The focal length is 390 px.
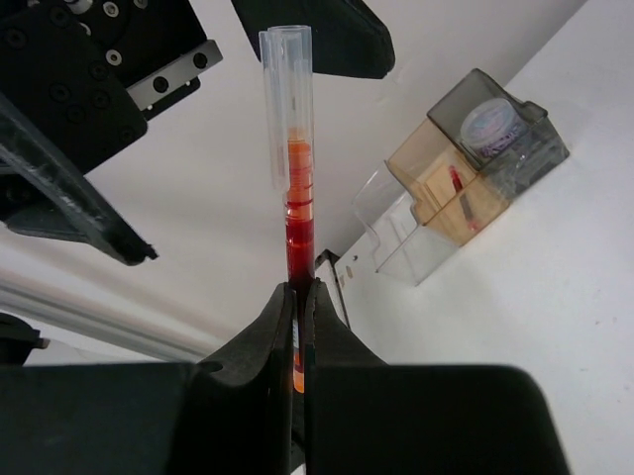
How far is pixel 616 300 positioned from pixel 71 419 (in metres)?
0.366

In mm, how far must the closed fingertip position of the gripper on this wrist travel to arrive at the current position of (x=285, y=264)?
558

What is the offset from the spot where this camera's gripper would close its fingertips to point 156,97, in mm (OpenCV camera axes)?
(-62, -78, 12)

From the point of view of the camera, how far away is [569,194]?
1.217 feet

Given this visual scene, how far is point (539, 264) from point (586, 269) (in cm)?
4.2

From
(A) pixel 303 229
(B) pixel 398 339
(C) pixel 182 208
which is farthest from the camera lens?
(C) pixel 182 208

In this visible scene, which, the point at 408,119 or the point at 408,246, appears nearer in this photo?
the point at 408,246

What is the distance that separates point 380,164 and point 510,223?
239mm

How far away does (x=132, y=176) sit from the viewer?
0.572 metres

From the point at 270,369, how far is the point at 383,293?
0.467 meters

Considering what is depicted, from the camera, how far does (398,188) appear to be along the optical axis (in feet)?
1.940

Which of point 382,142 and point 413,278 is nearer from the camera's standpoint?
point 413,278

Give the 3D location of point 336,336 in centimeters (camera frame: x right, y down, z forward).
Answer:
(0.4, 2.2, 9.0)

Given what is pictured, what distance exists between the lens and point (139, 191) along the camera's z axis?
0.587m

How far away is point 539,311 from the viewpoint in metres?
0.343

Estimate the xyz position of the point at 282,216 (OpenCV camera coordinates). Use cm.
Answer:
(-5.9, -4.0, 64.5)

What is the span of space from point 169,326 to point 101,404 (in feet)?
2.616

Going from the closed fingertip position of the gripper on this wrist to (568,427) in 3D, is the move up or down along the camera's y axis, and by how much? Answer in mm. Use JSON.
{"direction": "down", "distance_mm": 119}

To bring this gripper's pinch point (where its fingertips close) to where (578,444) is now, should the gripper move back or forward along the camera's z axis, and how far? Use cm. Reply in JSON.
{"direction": "forward", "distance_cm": 12.7}

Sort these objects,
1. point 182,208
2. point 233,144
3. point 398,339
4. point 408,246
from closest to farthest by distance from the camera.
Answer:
1. point 408,246
2. point 398,339
3. point 233,144
4. point 182,208

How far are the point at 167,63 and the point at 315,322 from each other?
5.14 inches

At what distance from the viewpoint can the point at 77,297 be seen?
0.696 meters

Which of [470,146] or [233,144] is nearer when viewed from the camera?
[470,146]

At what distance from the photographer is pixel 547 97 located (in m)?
0.447

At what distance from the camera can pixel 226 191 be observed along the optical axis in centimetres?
60.7

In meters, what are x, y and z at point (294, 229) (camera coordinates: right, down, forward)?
(-0.008, -0.004, 0.126)

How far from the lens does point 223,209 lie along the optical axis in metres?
0.625
